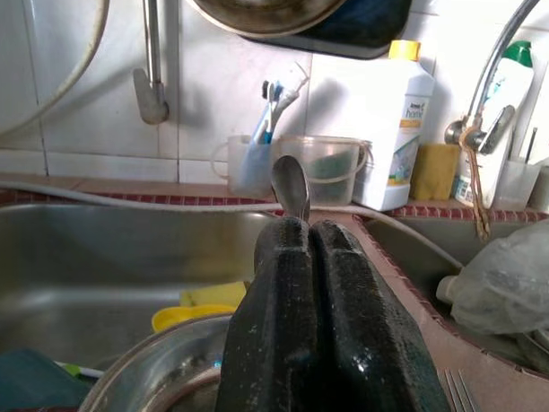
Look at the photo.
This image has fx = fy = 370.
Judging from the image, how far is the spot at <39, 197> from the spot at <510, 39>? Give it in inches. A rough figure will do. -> 27 inches
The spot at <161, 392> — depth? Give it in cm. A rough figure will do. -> 19 centimetres
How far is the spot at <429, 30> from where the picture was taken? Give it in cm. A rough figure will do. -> 54 centimetres
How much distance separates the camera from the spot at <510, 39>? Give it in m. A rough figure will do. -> 0.51 metres
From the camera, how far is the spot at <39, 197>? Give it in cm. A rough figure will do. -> 47 centimetres
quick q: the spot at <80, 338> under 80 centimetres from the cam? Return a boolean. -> True
